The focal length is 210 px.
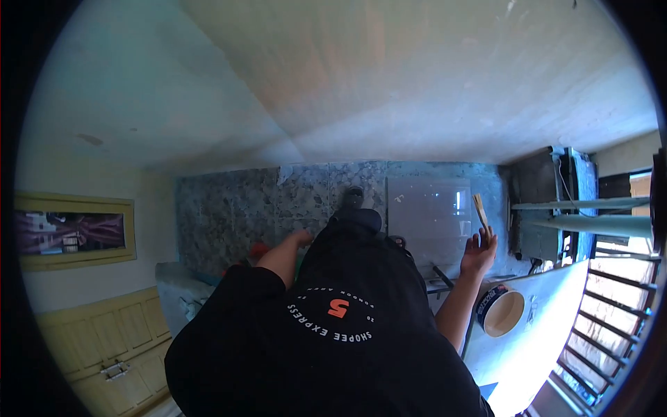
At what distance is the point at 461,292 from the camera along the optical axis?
0.41 metres

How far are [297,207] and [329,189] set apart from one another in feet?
0.90

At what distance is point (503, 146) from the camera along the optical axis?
3.078 ft

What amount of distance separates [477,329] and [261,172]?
168.2 cm

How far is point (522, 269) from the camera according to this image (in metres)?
1.20

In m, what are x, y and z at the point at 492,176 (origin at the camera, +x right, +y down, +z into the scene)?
(1.149, -0.203, 1.322)

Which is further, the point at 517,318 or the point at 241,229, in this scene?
the point at 241,229

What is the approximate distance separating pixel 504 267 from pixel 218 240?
2.40 meters

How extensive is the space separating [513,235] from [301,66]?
1.73m

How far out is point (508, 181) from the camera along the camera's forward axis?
1289 mm

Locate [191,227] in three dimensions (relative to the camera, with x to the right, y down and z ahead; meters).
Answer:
(-1.442, 0.238, 1.680)

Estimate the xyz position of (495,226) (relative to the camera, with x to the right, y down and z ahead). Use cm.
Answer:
(112.9, 17.5, 126.6)

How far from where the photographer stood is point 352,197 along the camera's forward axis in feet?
4.43

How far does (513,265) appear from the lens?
1229mm

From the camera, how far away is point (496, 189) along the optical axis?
4.243 ft

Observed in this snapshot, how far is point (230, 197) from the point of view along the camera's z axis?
1652 mm

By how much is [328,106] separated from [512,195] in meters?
1.51

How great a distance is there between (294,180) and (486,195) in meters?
1.44

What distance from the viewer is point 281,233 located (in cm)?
155.1
